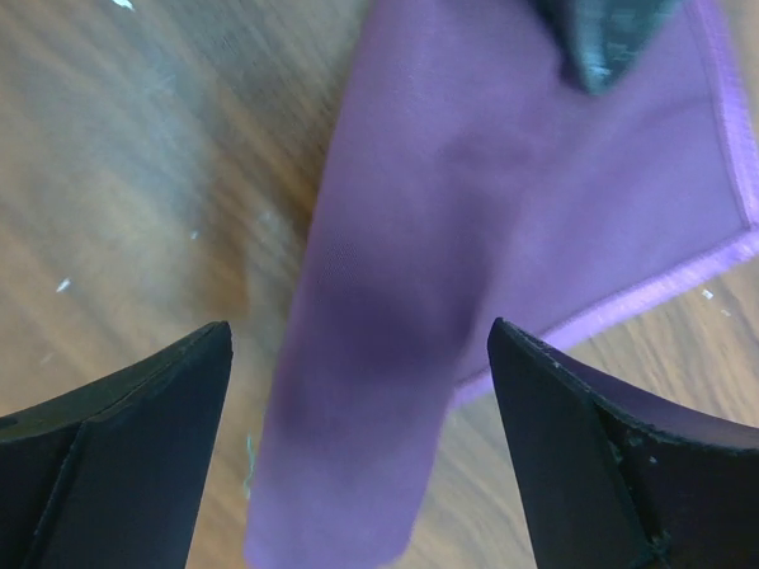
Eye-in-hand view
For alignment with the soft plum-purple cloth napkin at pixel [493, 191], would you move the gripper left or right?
right
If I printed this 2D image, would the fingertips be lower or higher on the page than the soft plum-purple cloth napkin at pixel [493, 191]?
lower
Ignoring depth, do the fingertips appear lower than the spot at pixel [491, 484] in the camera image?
no
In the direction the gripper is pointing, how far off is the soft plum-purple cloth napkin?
0.037 metres
